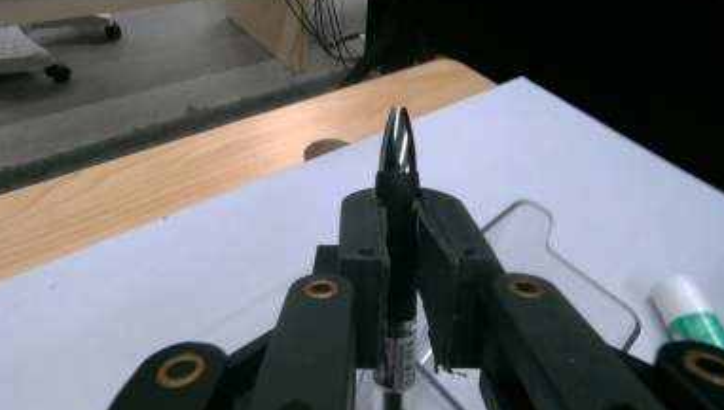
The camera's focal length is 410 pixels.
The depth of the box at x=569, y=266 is 11 inches.
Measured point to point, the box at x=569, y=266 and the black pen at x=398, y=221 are 9 inches apart.
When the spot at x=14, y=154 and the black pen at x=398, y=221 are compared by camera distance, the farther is the spot at x=14, y=154.
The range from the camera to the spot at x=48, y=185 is 12 inches.
